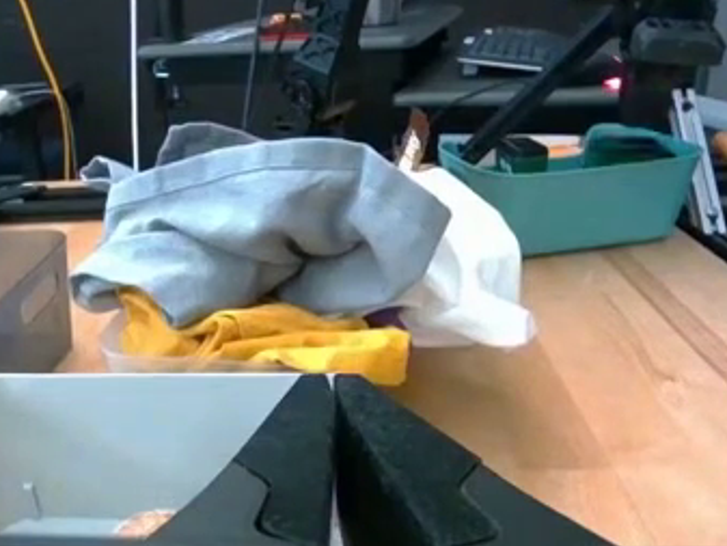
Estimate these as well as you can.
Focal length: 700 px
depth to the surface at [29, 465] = 31.6 cm.
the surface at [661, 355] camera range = 48.5 cm.
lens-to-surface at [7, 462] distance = 30.9 cm.
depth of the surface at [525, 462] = 38.2 cm.
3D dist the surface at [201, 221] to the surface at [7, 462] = 14.9 cm.
